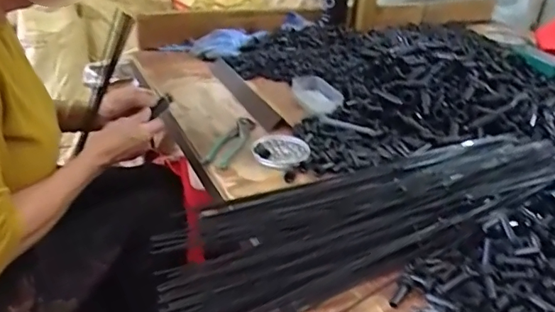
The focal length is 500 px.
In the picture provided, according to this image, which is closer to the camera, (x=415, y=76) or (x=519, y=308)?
(x=519, y=308)

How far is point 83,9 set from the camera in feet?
6.236

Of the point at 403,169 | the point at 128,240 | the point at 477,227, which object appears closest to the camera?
the point at 477,227

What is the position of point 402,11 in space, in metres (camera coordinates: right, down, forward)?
(0.355, -0.409, 1.406)

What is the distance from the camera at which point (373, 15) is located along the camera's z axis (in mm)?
1291

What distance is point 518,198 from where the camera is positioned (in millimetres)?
639

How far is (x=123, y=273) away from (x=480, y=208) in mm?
534

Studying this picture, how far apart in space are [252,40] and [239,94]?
0.249 metres

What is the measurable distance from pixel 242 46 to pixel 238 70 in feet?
0.462

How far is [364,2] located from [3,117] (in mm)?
904

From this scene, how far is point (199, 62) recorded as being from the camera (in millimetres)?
1101

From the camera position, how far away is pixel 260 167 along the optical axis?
0.759 metres

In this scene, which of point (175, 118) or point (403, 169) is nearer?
point (403, 169)

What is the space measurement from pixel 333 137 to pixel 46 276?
0.494m

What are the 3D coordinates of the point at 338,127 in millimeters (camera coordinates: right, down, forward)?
(104, -47, 840)

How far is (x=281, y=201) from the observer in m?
0.649

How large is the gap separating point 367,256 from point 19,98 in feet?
1.598

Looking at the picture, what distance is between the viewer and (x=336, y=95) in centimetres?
93.7

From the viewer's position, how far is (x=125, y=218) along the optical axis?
0.812 metres

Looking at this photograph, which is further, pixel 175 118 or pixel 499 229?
pixel 175 118

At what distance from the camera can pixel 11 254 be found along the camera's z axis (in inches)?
24.70

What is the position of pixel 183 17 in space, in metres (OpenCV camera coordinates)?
(-0.221, -0.327, 1.168)

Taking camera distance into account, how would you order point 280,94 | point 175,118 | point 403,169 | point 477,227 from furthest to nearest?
point 280,94
point 175,118
point 403,169
point 477,227
